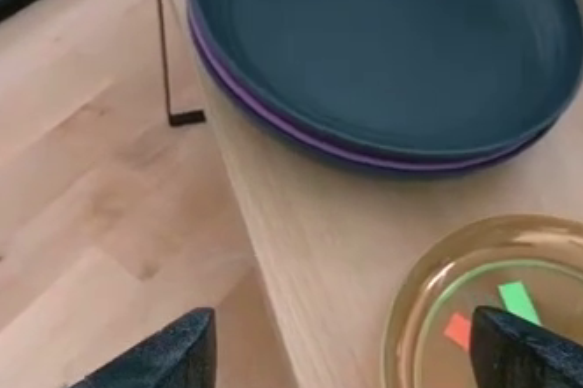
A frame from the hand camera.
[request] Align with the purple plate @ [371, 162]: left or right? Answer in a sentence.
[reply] Relative to the end effector, the purple plate falls on the right.
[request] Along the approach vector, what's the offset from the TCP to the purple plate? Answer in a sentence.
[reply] Along the gripper's pointing direction, the purple plate lies ahead of the fingertips by 14.5 cm.
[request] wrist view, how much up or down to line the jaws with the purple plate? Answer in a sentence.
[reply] Relative to where the jaws point in the wrist view, the purple plate is 0.3 cm up.
